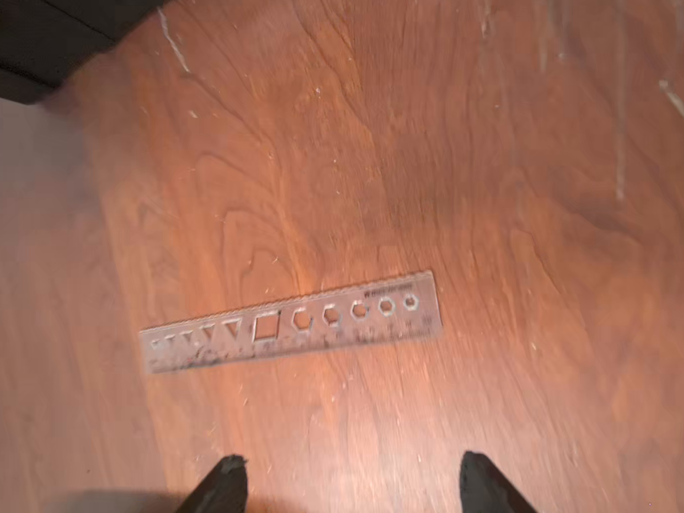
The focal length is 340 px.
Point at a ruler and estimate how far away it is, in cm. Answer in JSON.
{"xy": [379, 311], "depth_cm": 18.4}
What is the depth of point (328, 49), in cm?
18.3
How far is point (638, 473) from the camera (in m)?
0.151
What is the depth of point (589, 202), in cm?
14.9
